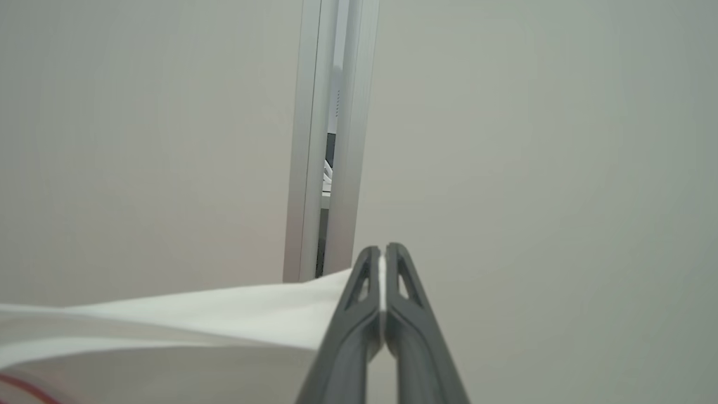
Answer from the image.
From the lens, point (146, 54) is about 38.0 centimeters away.
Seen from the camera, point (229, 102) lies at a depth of 38.2 centimeters.
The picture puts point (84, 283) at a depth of 40.1 centimeters.
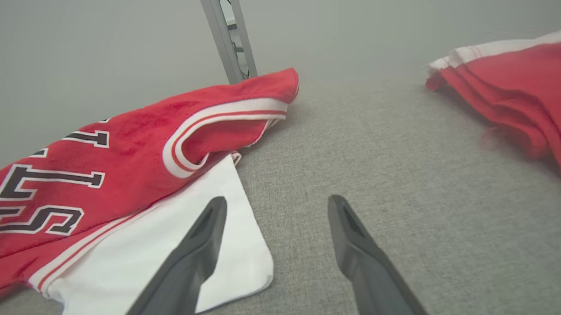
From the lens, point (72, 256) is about 14.4 centimeters away.
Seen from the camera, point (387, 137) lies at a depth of 20.5 centimeters.
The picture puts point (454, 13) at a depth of 57.8 centimeters.
